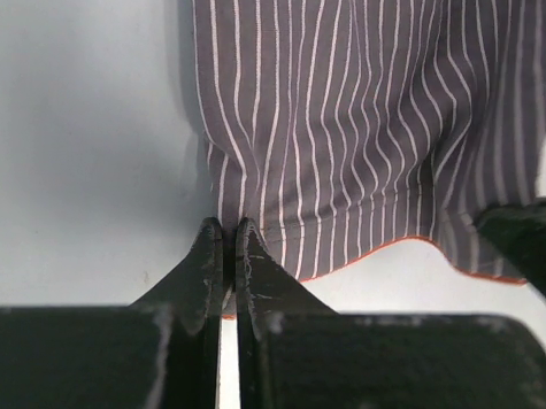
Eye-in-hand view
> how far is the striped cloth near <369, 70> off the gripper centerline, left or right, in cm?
5.2 cm to the right
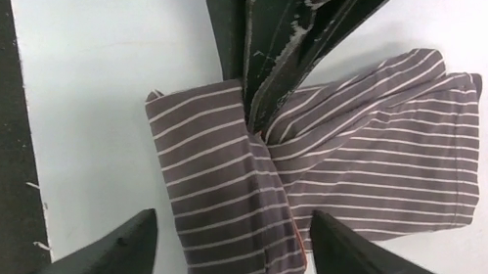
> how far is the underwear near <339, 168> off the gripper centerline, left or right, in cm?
6.0 cm to the right
